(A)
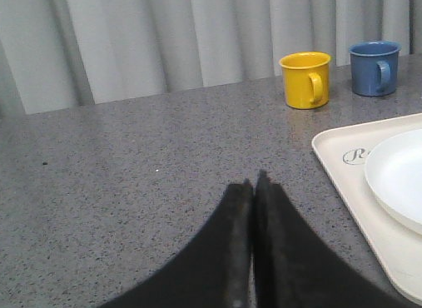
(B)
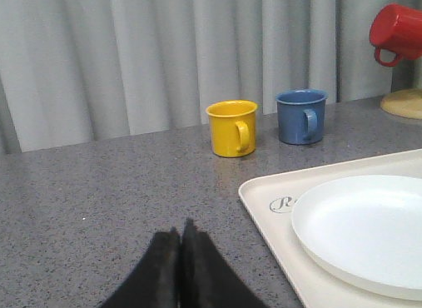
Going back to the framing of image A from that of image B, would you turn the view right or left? left
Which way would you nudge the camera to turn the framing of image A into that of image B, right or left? right
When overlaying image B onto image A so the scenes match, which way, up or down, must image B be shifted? up
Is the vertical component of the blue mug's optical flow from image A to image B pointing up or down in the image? down
